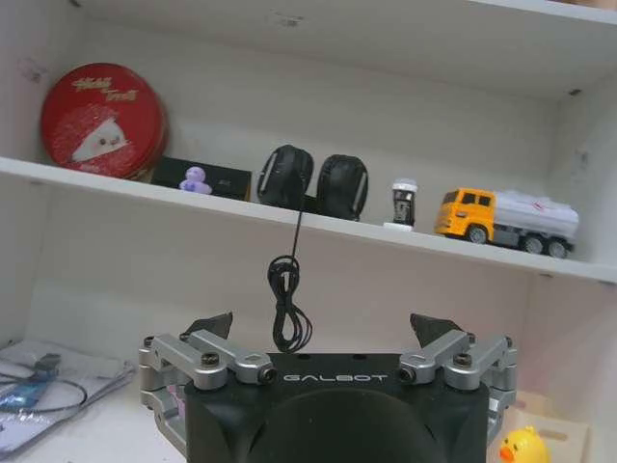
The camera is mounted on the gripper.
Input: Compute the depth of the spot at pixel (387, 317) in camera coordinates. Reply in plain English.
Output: The photo places the spot at pixel (387, 317) at a depth of 73.7 cm.
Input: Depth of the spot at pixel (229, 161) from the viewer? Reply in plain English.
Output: The depth at the spot at pixel (229, 161) is 74.4 cm.
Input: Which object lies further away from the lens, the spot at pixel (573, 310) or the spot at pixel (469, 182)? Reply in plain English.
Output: Looking at the spot at pixel (573, 310) and the spot at pixel (469, 182), the one further back is the spot at pixel (469, 182).
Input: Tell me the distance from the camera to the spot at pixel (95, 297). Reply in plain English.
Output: Along the camera's viewing axis, the spot at pixel (95, 297) is 74.1 cm out.
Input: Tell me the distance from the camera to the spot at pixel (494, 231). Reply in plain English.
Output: Judging by eye, the spot at pixel (494, 231) is 57.1 cm from the camera.
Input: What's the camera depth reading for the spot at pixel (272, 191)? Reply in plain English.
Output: Looking through the camera, the spot at pixel (272, 191) is about 53.0 cm away.
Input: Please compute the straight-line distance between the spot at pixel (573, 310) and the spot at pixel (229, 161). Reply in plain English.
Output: Straight-line distance, the spot at pixel (573, 310) to the spot at pixel (229, 161): 65.9 cm.
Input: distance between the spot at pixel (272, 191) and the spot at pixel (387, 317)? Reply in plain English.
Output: Between the spot at pixel (272, 191) and the spot at pixel (387, 317), the distance is 36.8 cm.
